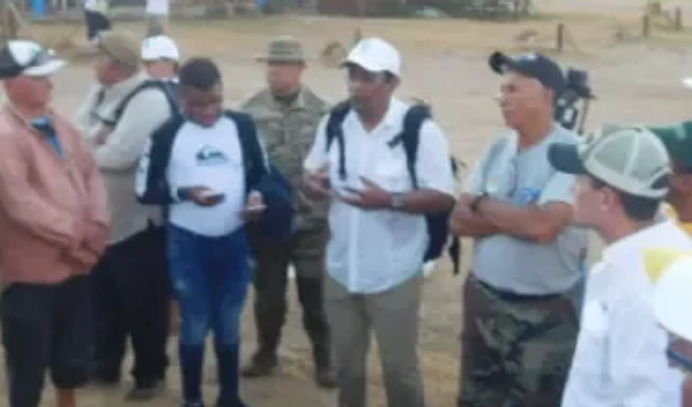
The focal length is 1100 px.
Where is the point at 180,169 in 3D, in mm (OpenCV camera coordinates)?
(-758, -156, 5028)

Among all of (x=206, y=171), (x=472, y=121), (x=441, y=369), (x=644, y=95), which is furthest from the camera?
(x=644, y=95)

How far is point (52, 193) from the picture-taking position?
4.64m

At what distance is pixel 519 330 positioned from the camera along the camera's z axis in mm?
4026

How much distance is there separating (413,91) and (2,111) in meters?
13.3

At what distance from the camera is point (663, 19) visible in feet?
93.9

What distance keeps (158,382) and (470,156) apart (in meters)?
7.41

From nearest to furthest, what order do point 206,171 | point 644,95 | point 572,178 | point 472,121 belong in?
point 572,178
point 206,171
point 472,121
point 644,95

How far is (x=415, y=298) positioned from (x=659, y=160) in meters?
1.76

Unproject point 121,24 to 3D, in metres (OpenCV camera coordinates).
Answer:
(-5.34, -4.23, 26.19)

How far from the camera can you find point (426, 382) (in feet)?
19.3

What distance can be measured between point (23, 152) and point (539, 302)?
86.8 inches

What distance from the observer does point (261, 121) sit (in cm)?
575

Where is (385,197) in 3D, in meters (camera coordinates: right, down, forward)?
(0.16, -0.03, 4.53)

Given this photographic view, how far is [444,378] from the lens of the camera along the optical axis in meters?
5.95

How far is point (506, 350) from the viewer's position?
160 inches

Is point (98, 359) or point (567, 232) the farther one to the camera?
point (98, 359)

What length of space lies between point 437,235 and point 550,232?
2.95 ft

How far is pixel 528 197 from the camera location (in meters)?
4.06

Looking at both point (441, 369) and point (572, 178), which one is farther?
point (441, 369)

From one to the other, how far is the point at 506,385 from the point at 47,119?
2234 millimetres

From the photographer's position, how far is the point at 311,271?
5831mm

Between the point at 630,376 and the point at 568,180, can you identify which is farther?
the point at 568,180
